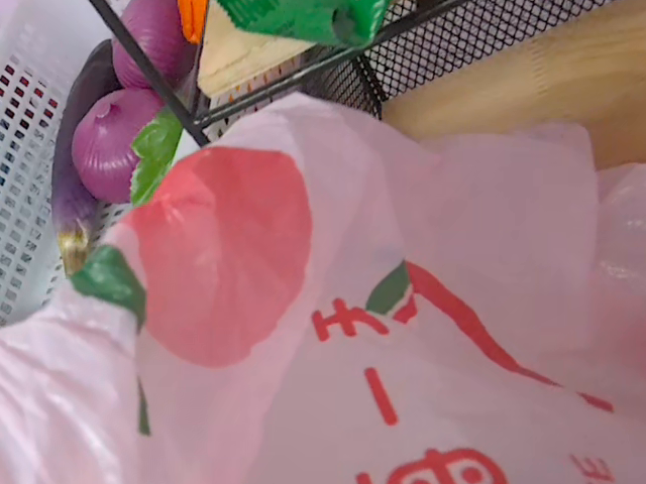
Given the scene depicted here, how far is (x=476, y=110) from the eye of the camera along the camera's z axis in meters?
0.365

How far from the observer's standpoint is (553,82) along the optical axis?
1.159ft

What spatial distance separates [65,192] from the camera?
0.467m

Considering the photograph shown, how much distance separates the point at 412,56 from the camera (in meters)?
0.382

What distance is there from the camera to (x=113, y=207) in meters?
0.487

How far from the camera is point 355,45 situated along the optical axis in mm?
156
